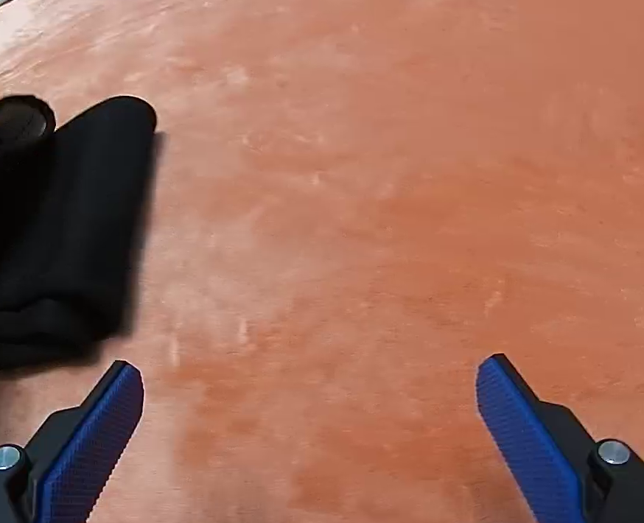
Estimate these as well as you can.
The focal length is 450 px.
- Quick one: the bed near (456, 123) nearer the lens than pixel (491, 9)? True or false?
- True.
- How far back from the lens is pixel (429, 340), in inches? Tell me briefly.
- From the lens, pixel (429, 340) is about 7.5 in away.
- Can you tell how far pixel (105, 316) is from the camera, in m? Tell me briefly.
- In this image, the depth of pixel (105, 316) is roughly 0.212 m.
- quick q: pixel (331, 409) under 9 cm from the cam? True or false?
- False.
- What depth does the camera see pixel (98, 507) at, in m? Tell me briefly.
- The distance between the lens and pixel (98, 507) is 0.169 m.
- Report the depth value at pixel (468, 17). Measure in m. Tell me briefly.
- Seen from the camera, pixel (468, 17) lies at a depth of 0.331 m.
